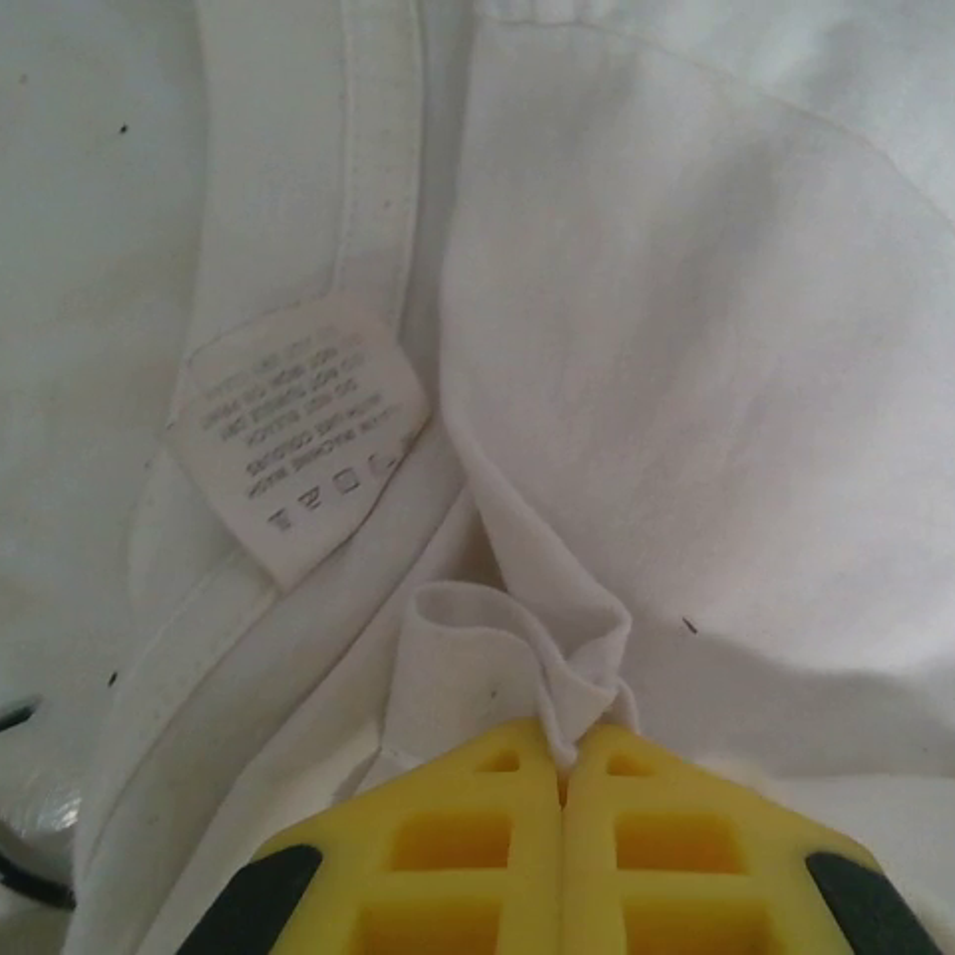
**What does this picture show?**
A yellow gripper with dark patches on its sides is pinching a fold of a white garment that has a printed care label.

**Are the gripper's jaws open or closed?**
Closed, pinching some fabric

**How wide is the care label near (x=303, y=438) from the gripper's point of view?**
approx. 3.5 cm

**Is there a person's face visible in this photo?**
No

